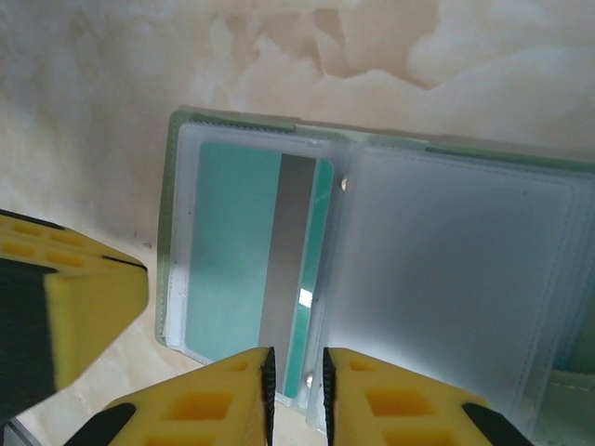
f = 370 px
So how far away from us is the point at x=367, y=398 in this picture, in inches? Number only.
3
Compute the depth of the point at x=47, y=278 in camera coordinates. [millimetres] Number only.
95
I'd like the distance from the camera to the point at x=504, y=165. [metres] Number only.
0.10
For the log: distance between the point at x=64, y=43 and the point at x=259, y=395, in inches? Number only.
8
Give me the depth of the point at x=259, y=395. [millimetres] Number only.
77
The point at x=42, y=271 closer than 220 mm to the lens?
Yep
